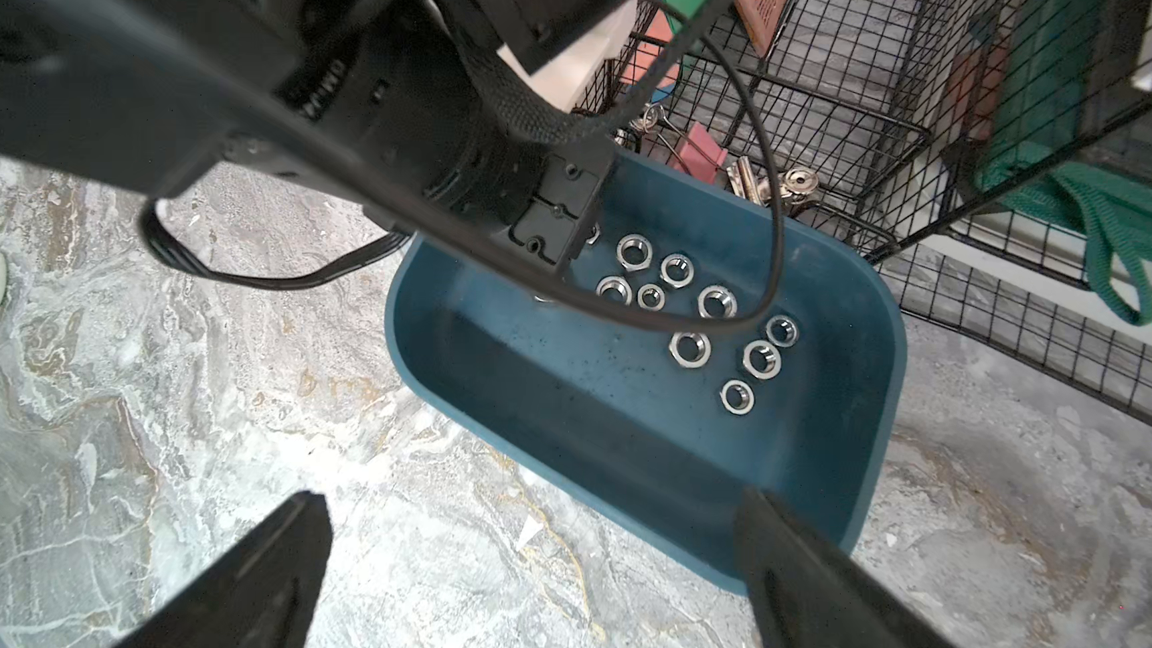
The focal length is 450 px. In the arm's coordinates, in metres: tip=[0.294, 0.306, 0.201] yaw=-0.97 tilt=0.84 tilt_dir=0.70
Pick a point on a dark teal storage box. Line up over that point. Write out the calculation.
Dark teal storage box: pixel (572, 390)
Where the gripper would land: (568, 478)
Gap right in the picture: about 0.001 m
Gap up in the picture: about 0.044 m
Picture right, in the arm's axes = (cos(yaw), sin(yaw)) = (cos(-0.97), sin(-0.97)) = (0.565, -0.825)
Picture up, in the arm's axes = (-sin(yaw), cos(yaw)) = (0.825, 0.565)
Move = gap right * picture right + gap up * picture up = 0.001 * (0.565, -0.825) + 0.044 * (0.825, 0.565) = (0.037, 0.024) m
Target = tip + move = (0.294, 0.306) + (0.037, 0.024) = (0.331, 0.330) m
Distance to move = sqrt(0.037^2 + 0.024^2) = 0.044 m
Lined up to begin with (within 0.02 m)? 0.044 >= 0.02, so no
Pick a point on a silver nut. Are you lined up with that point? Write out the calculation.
Silver nut: pixel (693, 359)
Where the gripper would land: (568, 478)
Gap right in the picture: about 0.076 m
Gap up in the picture: about 0.062 m
Picture right, in the arm's axes = (cos(yaw), sin(yaw)) = (cos(-0.97), sin(-0.97)) = (0.565, -0.825)
Picture up, in the arm's axes = (-sin(yaw), cos(yaw)) = (0.825, 0.565)
Move = gap right * picture right + gap up * picture up = 0.076 * (0.565, -0.825) + 0.062 * (0.825, 0.565) = (0.094, -0.028) m
Target = tip + move = (0.294, 0.306) + (0.094, -0.028) = (0.388, 0.278) m
Distance to move = sqrt(0.094^2 + (-0.028)^2) = 0.098 m
Lined up (within 0.02 m)? 0.098 >= 0.02, so no
